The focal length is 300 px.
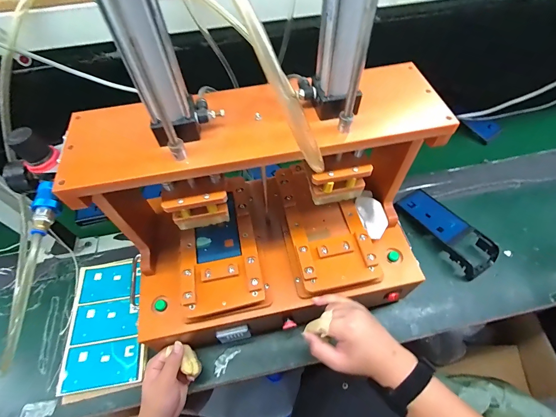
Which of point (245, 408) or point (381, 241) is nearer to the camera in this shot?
point (381, 241)

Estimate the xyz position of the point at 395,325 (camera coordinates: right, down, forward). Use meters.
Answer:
(0.220, 0.219, 0.561)

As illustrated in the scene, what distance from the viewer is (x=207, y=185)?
36.2cm

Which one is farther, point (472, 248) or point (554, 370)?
point (554, 370)

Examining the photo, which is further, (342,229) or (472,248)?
(472,248)

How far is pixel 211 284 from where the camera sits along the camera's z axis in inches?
17.54

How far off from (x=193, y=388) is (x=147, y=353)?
0.337 feet

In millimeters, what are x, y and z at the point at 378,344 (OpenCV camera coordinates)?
(134, 181, 400)

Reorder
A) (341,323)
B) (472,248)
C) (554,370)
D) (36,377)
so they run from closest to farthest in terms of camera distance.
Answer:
(341,323) → (36,377) → (472,248) → (554,370)

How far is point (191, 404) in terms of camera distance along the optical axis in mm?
724

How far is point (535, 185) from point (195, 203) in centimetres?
80.9

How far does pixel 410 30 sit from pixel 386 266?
1106 millimetres

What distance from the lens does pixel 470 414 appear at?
1.125ft

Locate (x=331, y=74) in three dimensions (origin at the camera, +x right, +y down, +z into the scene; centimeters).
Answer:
(5.5, -13.6, 30.5)

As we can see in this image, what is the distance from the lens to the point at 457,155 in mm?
1087

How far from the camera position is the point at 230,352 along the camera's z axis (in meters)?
0.543

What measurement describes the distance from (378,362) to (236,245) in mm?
261

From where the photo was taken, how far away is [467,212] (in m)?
0.695

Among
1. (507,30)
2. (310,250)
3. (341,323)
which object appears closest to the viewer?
(341,323)

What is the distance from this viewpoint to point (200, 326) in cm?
44.9

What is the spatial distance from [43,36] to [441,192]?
77.5 centimetres

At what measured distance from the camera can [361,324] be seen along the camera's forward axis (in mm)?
398

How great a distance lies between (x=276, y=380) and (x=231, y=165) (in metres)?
1.160
